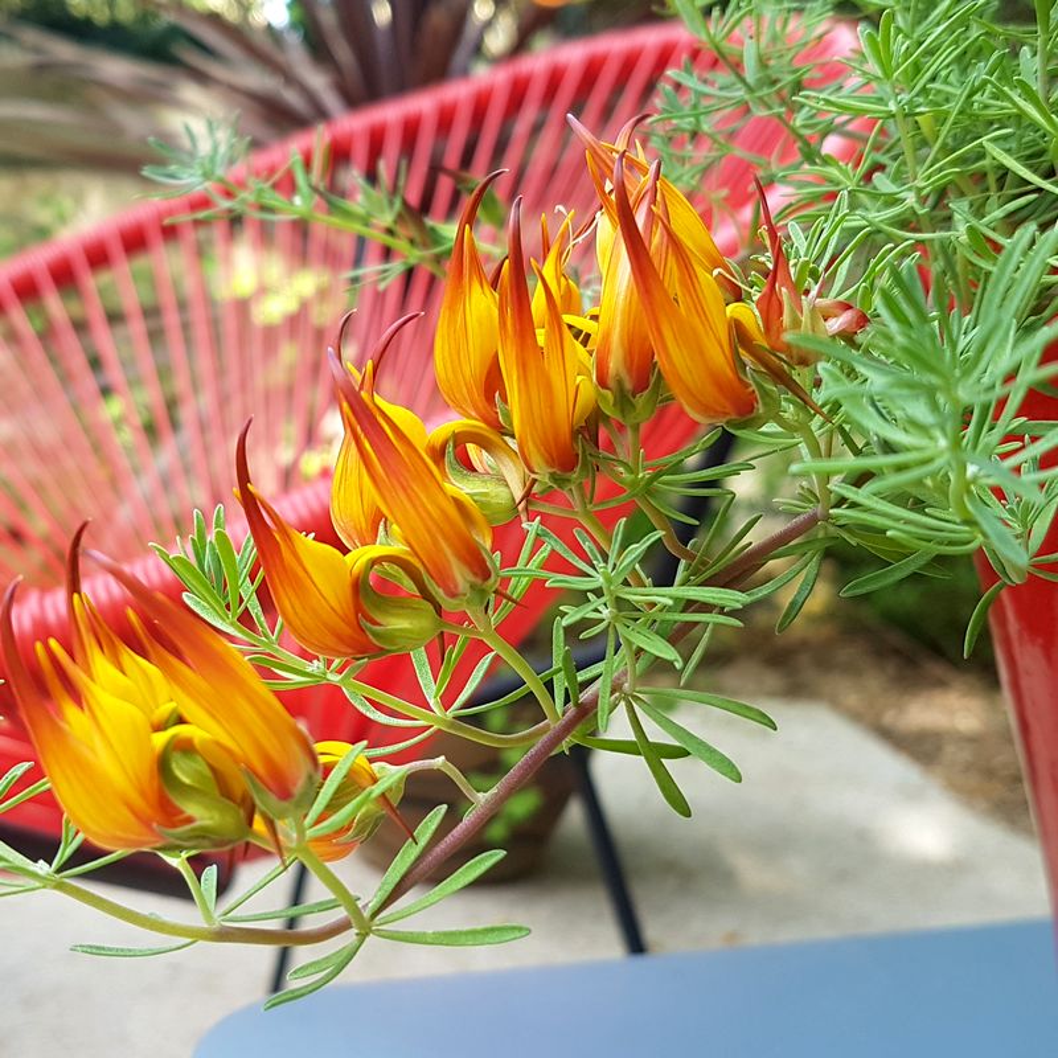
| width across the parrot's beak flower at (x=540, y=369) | 1.1 cm |
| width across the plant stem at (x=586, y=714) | 0.3 cm |
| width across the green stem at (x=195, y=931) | 0.2 cm |
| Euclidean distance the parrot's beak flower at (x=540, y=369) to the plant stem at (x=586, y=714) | 5.1 cm |
